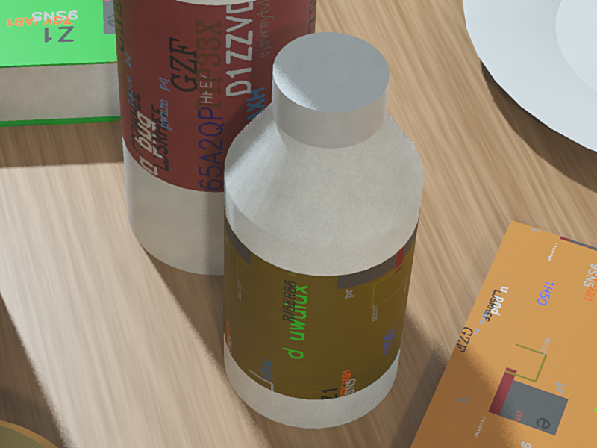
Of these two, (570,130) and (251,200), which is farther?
(570,130)

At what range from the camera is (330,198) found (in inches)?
16.16

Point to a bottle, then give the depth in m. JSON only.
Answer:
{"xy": [319, 237], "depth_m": 0.414}

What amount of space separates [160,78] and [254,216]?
2.41 inches

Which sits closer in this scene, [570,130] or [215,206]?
[215,206]

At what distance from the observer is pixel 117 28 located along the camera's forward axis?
46.2 cm

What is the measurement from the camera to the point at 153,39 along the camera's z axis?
0.446 meters

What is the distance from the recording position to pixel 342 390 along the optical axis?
465 mm

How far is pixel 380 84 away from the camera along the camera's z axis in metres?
0.402

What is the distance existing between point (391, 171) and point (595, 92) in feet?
0.592

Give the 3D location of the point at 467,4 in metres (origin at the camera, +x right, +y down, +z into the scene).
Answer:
(0.063, -0.082, 0.588)

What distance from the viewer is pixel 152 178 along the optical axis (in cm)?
49.1

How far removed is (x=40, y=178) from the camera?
1.777 feet

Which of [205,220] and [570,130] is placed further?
[570,130]

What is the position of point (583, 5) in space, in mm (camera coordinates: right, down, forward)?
(110, -84, 606)

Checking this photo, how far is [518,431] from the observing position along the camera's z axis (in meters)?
0.462

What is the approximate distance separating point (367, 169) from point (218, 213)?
0.307ft

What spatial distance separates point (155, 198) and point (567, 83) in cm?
16.5
